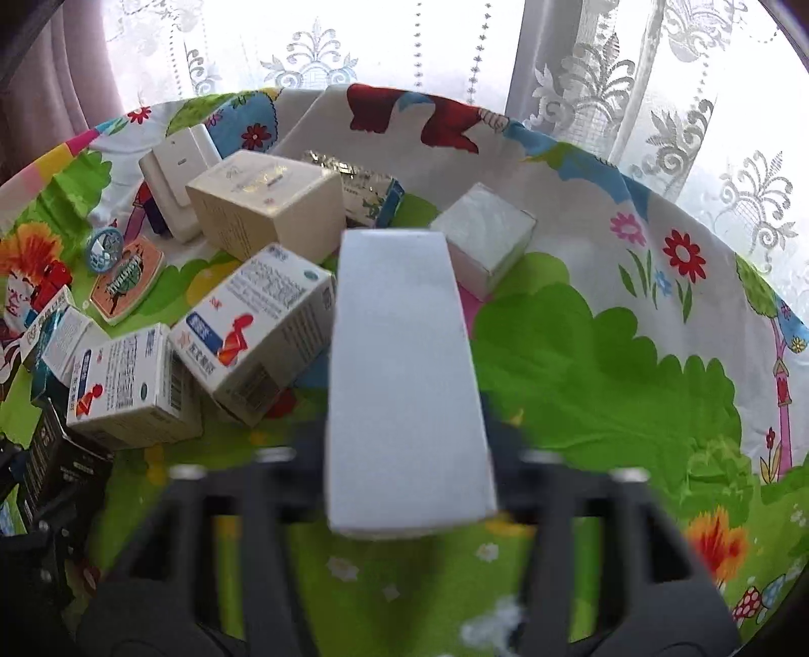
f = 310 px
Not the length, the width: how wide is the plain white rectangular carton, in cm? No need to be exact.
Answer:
~4 centimetres
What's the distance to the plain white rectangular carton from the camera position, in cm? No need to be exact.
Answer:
~8 centimetres
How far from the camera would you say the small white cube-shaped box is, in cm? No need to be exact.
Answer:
~14 centimetres
